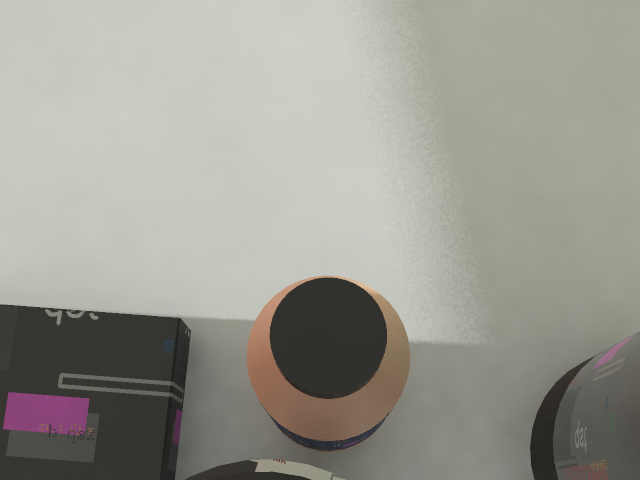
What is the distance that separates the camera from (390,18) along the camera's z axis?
1.378 feet

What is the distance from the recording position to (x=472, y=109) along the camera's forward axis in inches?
16.14

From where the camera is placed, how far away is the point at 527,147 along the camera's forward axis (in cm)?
40.6

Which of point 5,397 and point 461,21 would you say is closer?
point 5,397

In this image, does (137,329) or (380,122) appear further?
(380,122)

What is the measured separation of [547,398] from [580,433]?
0.237 feet

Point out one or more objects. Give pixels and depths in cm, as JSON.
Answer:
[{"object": "bottle", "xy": [328, 361], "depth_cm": 25.9}]

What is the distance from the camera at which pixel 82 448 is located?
34.9 centimetres

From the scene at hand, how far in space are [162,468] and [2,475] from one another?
0.054 m

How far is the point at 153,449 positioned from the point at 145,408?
0.014m

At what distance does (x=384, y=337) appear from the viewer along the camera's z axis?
261mm

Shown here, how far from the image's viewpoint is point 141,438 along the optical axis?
349mm

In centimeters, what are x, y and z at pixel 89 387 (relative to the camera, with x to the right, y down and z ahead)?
(-8.0, 5.1, 35.4)

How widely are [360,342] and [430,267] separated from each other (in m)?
0.138

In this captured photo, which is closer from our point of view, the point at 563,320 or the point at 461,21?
the point at 563,320

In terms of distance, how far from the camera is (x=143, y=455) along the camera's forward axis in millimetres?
348

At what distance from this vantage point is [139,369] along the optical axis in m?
0.355

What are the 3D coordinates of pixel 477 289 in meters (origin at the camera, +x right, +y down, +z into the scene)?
(0.060, 0.019, 0.392)
